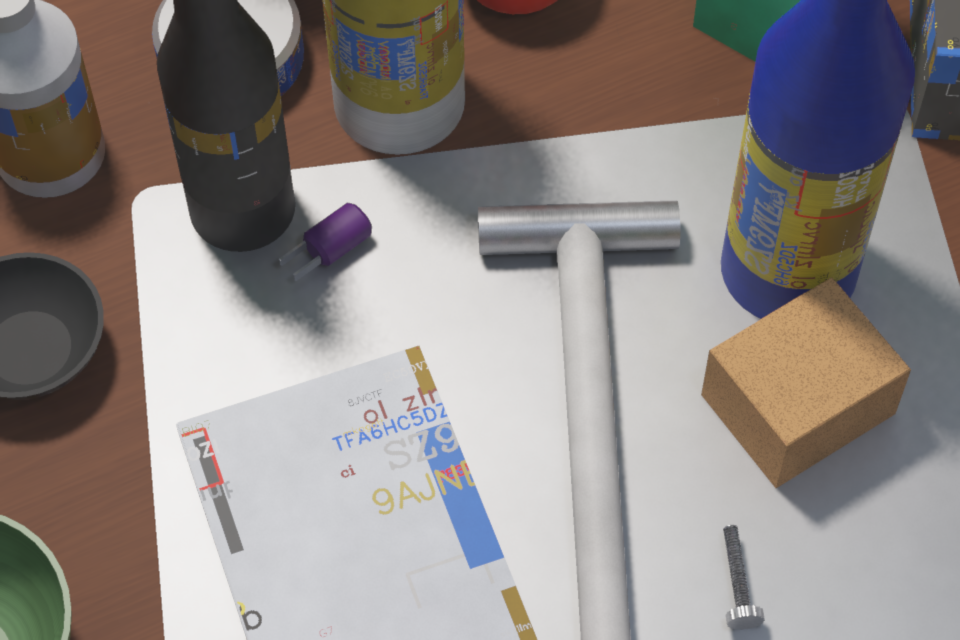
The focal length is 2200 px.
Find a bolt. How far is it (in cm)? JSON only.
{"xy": [739, 585], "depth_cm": 110.7}
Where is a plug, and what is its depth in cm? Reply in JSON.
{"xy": [332, 238], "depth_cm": 120.2}
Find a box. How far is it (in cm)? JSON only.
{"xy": [804, 381], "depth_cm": 112.1}
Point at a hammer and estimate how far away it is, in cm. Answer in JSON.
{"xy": [588, 372], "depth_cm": 115.4}
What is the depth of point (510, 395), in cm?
117.6
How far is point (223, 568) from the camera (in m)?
1.118
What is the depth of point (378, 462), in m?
1.144
